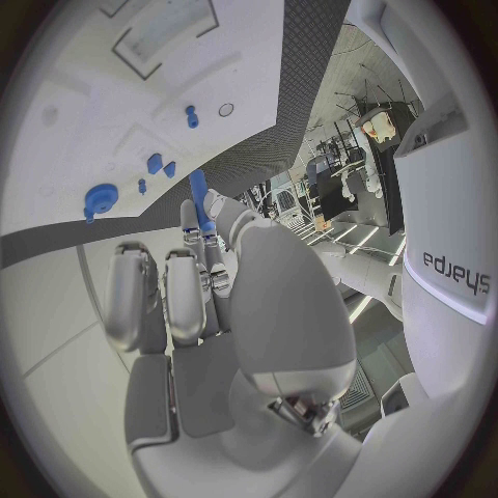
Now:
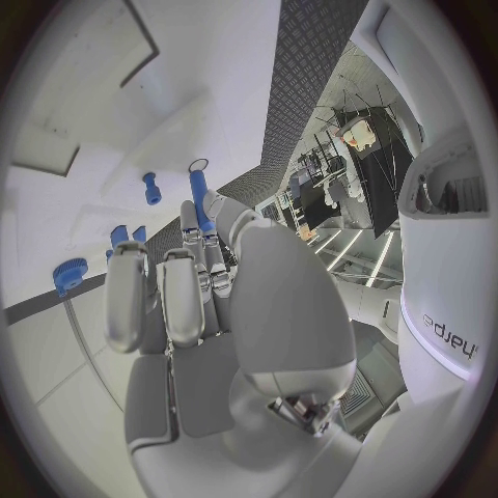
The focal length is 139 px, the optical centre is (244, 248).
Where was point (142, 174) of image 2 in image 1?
[186, 106]
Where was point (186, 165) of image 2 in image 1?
[217, 106]
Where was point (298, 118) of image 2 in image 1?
[307, 85]
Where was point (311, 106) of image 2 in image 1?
[317, 75]
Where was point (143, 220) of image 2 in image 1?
[176, 155]
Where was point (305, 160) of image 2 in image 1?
[324, 147]
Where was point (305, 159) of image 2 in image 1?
[324, 146]
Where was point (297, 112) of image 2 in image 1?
[305, 79]
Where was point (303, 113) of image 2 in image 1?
[311, 81]
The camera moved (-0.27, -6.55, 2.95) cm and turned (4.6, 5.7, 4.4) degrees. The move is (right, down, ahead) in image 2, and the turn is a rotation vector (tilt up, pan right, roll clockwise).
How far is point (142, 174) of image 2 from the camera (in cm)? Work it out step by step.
In image 1: (186, 106)
Lens distortion: too large to triangulate
Estimated depth ≈ 9.3 cm
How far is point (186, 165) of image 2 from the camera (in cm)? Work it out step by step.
In image 1: (217, 106)
Lens distortion: too large to triangulate
Estimated depth ≈ 12.1 cm
